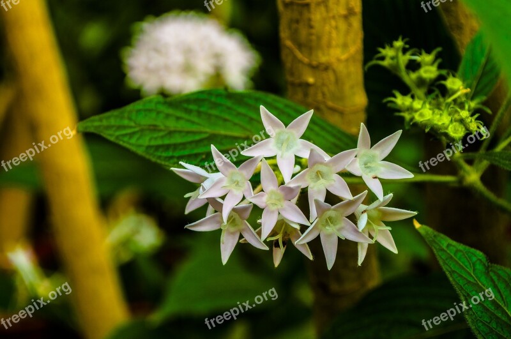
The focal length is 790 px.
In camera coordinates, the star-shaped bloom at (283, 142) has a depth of 0.237 meters.
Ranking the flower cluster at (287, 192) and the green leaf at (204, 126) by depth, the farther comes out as the green leaf.
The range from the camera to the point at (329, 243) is 0.236 meters.
